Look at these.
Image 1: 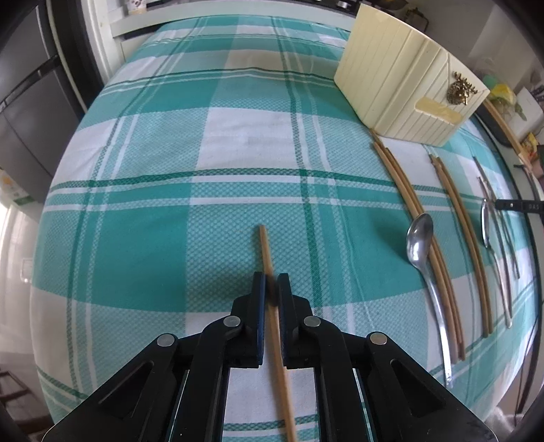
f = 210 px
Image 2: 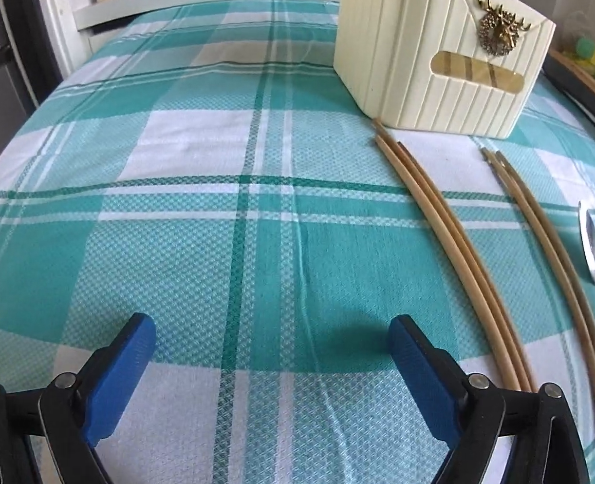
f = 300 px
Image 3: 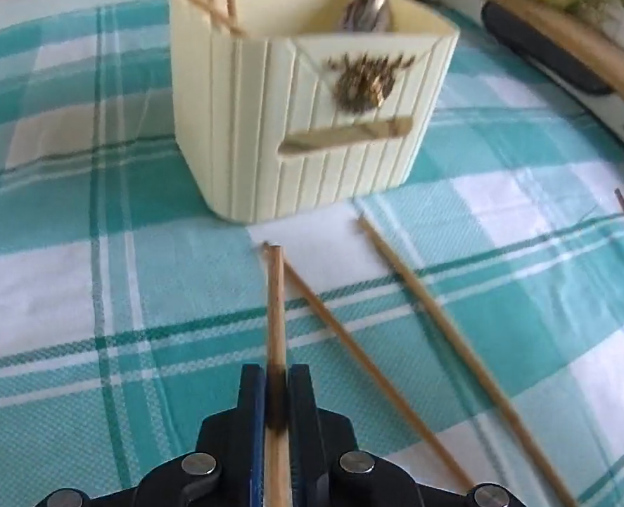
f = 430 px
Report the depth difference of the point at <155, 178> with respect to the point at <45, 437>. roughly 0.121 m
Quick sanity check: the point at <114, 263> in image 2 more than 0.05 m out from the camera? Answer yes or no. yes
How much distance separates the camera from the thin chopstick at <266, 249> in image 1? roughly 0.132 m
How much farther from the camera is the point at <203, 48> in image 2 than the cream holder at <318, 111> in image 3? 0.054 m
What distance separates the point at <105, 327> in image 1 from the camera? roughly 0.095 m
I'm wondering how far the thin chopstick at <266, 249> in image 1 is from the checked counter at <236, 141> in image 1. roughly 0.092 m
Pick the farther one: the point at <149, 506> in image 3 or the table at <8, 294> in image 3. the table at <8, 294> in image 3
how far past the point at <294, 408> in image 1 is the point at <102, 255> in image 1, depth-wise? roughly 0.021 m
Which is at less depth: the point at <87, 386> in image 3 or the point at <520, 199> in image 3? the point at <87, 386> in image 3
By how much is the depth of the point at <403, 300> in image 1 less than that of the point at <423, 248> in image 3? 0.156 m
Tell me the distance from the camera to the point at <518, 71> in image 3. roughly 0.547 m
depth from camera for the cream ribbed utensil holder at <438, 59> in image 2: roughly 0.153 m
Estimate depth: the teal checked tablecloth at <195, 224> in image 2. roughly 0.139 m
